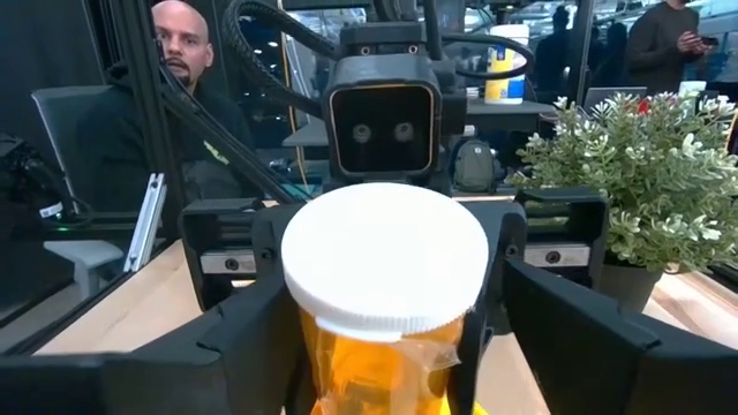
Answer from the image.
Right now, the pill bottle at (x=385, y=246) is 33 mm from the gripper tips.
